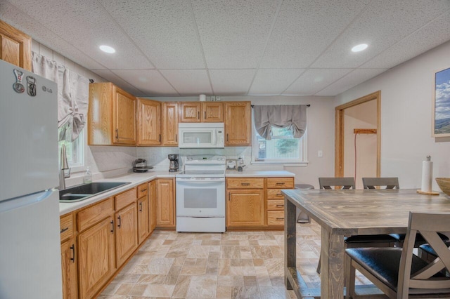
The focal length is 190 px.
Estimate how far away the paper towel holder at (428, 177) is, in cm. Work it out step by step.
Opposite edges: (427, 155), (435, 195)
Actual span ≈ 35.5 cm
Span in pixels = √((435 - 427)² + (195 - 155)²) = 41 px
Depth = focal length · actual span / span in pixels = 190 · 35.5 / 41 = 164.5 cm
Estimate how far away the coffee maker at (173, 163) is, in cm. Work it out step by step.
Opposite edges: (173, 153), (174, 172)
Actual span ≈ 33.3 cm
Span in pixels = √((174 - 173)² + (172 - 153)²) = 19 px
Depth = focal length · actual span / span in pixels = 190 · 33.3 / 19 = 333.0 cm
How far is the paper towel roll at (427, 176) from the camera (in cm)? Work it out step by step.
Opposite edges: (427, 160), (426, 192)
Actual span ≈ 27.5 cm
Span in pixels = √((427 - 426)² + (192 - 160)²) = 32 px
Depth = focal length · actual span / span in pixels = 190 · 27.5 / 32 = 163.3 cm
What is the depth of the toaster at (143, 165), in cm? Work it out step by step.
Opposite edges: (132, 167), (153, 167)
Actual span ≈ 36.8 cm
Span in pixels = 153 - 132 = 21 px
Depth = focal length · actual span / span in pixels = 190 · 36.8 / 21 = 333.0 cm
